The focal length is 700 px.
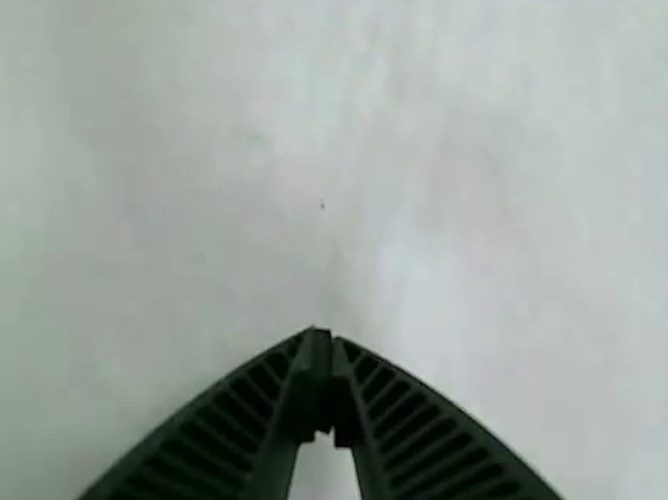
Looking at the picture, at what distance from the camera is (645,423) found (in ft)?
0.428

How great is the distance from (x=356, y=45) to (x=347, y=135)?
0.063 ft

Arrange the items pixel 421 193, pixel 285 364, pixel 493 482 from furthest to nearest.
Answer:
pixel 421 193 > pixel 285 364 > pixel 493 482

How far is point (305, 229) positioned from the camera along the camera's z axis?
0.488 feet

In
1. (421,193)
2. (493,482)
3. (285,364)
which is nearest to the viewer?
(493,482)

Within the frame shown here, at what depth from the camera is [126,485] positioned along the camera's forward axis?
0.090m

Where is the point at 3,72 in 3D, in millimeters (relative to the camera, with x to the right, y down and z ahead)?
(-77, -42, 169)

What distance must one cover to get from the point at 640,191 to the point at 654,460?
0.051 meters

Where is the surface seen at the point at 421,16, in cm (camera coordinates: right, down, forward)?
(1.8, -4.9, 14.6)

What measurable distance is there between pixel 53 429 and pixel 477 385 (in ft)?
0.309

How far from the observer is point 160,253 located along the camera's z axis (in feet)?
0.513

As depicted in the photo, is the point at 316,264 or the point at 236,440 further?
the point at 316,264

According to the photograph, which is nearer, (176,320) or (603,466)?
(603,466)

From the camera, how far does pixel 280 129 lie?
152 millimetres

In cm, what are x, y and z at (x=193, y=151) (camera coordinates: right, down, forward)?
(-3.1, -2.2, 15.6)

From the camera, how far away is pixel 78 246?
0.161 meters

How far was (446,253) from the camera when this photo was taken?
0.141 metres

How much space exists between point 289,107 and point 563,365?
78mm

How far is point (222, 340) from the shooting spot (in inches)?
5.97

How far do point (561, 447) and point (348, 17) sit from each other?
0.098 meters

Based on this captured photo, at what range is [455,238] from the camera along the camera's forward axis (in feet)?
0.463

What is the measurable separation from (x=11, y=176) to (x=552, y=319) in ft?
0.409

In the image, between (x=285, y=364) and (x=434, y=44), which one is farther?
(x=434, y=44)
